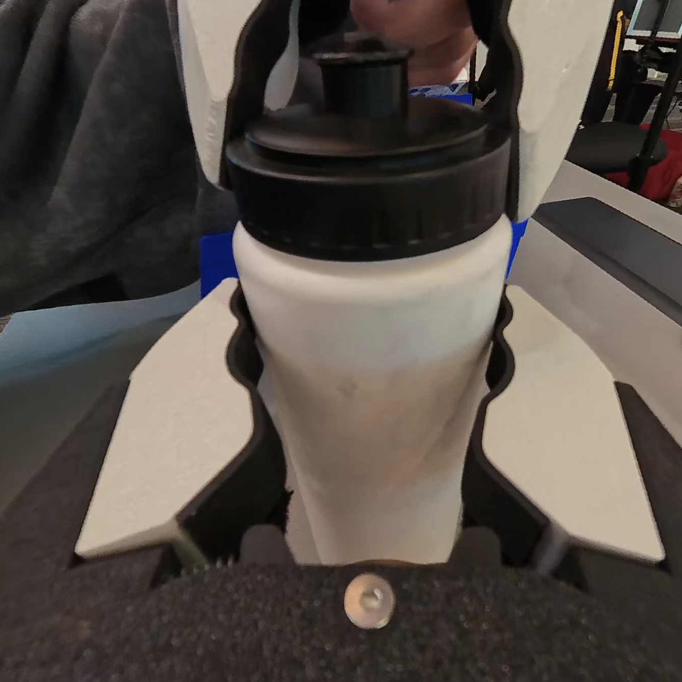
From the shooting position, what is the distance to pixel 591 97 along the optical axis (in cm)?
155.2

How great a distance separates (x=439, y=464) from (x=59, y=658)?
9.5 centimetres

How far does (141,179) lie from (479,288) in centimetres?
24.8

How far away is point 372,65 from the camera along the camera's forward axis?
7.8 cm

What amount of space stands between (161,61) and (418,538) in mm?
263

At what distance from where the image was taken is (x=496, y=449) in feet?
0.235

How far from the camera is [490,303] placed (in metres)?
0.097

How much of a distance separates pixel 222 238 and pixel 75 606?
0.259 meters

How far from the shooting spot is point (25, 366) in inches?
14.14

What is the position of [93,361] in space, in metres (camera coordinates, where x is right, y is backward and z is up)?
(-0.199, -0.355, -0.014)

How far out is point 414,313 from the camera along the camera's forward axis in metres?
0.086

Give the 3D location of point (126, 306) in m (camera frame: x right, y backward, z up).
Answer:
(-0.204, -0.414, 0.036)

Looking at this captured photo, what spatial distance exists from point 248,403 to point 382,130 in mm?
60

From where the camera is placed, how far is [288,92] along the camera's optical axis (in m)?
0.147

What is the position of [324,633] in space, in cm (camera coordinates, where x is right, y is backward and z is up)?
(-0.1, -4.9, -3.3)

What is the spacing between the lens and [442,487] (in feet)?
0.433

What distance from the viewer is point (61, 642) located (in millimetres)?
54
